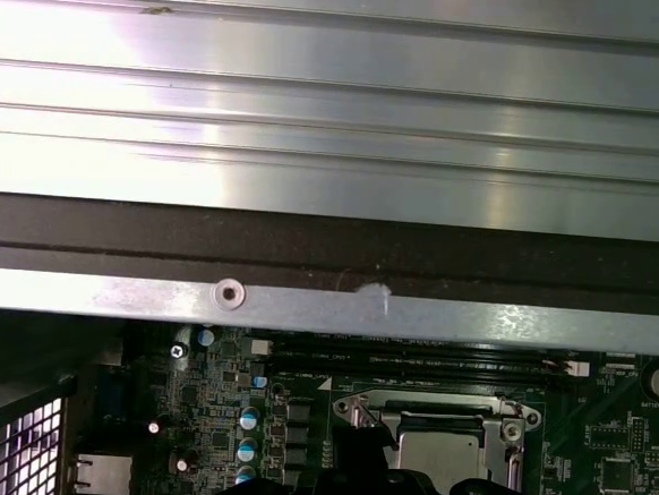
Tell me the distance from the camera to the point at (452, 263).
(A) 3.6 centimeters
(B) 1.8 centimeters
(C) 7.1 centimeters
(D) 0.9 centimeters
C

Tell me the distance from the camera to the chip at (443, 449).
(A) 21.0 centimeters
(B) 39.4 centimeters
A

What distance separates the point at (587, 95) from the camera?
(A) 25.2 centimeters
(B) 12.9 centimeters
A

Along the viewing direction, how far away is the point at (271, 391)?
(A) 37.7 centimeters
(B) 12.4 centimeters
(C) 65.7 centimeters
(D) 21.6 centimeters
D

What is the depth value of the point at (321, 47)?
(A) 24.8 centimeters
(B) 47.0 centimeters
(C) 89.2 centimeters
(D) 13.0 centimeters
A

